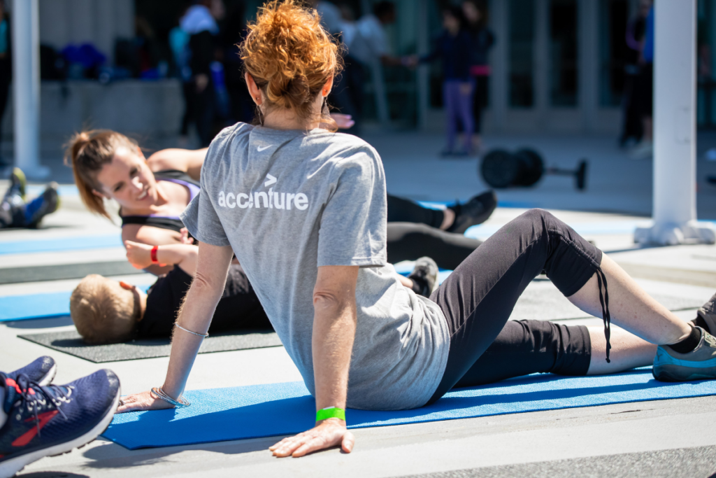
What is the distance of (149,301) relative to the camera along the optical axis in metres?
7.43

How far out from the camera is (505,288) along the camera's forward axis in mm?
5223

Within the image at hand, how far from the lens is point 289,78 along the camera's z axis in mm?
4375

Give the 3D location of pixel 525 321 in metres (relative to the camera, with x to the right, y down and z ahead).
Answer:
(0.55, 0.27, 5.75)

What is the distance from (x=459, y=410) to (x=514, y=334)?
1.53 feet

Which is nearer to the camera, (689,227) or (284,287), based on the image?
(284,287)

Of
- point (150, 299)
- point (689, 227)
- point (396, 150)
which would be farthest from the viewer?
point (396, 150)

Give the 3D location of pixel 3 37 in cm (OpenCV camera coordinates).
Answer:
(-487, -277, 2425)

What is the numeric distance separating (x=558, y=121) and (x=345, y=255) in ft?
110

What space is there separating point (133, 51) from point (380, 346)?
99.3 ft

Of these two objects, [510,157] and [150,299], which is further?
[510,157]

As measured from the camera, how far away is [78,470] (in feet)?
14.5

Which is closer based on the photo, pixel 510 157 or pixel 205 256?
pixel 205 256

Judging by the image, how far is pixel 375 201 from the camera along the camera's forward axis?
14.5ft

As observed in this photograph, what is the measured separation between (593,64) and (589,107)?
3.28ft

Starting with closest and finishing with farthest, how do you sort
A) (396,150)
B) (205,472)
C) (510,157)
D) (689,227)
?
(205,472)
(689,227)
(510,157)
(396,150)

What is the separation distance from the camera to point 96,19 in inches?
1366

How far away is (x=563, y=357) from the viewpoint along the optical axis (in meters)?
5.91

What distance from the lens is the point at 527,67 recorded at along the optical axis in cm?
3753

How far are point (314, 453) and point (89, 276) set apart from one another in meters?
2.88

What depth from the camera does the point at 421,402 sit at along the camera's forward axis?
17.2 feet

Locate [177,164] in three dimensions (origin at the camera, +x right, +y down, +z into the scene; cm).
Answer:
(-94, -38, 916)

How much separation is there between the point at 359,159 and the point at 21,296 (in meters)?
5.38
